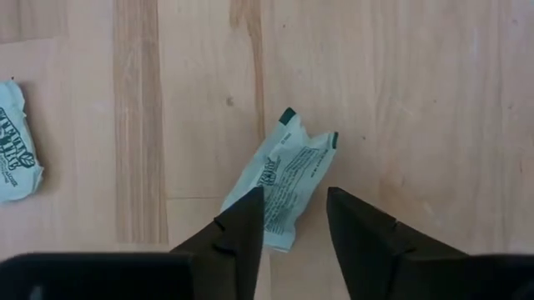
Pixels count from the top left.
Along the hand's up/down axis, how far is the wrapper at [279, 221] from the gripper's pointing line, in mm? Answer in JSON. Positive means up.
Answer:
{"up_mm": -6}
